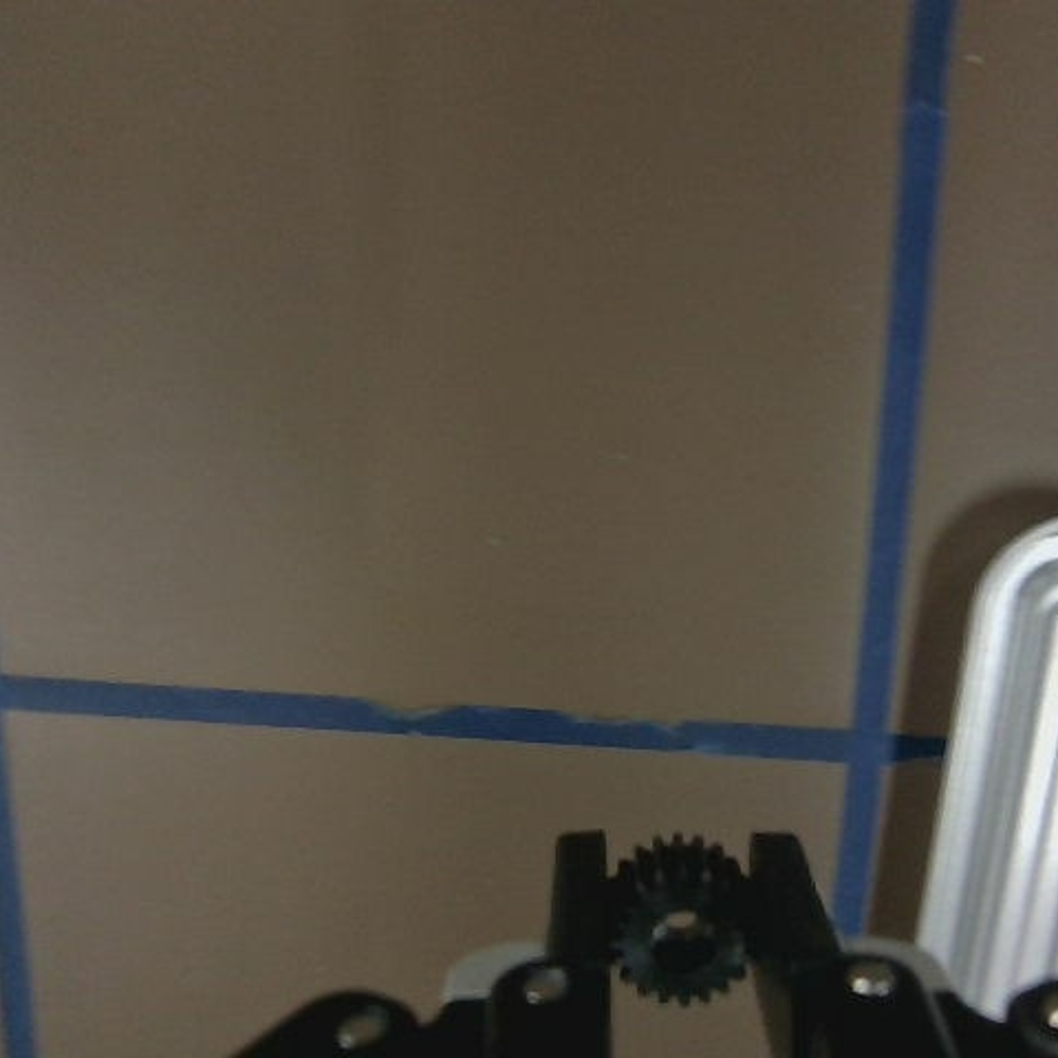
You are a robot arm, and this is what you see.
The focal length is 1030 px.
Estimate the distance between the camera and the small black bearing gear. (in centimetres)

14.0 centimeters

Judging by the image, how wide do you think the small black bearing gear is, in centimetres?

1.5 centimeters

